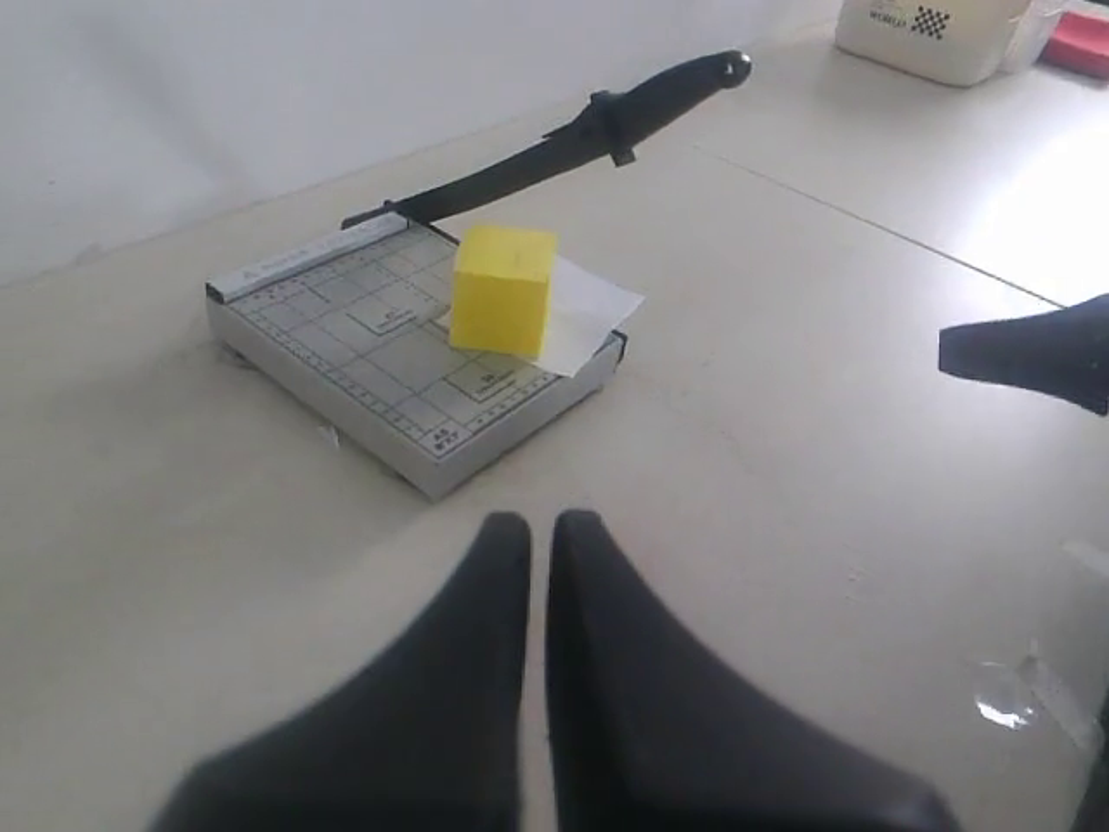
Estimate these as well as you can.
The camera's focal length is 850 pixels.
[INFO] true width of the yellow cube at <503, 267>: 5.7 cm
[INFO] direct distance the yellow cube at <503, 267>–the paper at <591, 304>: 9.8 cm
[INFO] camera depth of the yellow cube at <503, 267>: 52.0 cm
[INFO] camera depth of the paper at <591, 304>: 59.7 cm
